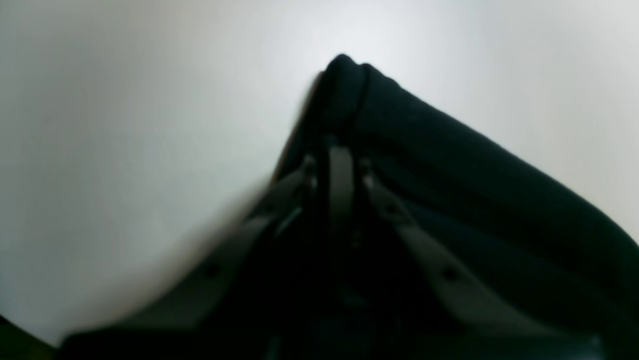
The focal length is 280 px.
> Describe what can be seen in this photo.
A piece of very dark fabric with a folded edge lies on a pale, smooth surface. Dark, blurry gripper parts reach in from the bottom and meet near the fabric.
> Of the two, the point at (531, 56) and the point at (146, 254), which is closest to the camera? Use a full sentence.
Looking at the point at (531, 56) and the point at (146, 254), what sits nearer the lens is the point at (146, 254).
> how far away is the point at (152, 64) from the table at (122, 123)
Use a full sentence.
The segment joining the table at (122, 123) and the point at (152, 64) has a length of 1.0 inches.
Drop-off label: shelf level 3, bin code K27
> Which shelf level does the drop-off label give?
The label gives shelf level 3.
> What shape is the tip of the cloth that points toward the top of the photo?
A rounded corner
> depth of the table at (122, 123)
Use a full sentence.
The estimated depth of the table at (122, 123) from the camera is 4.1 inches.
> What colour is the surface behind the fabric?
Pale grey or white
> How far from the camera would you say the point at (153, 251) is? Use a full sentence.
By my estimate, the point at (153, 251) is 4.1 inches from the camera.
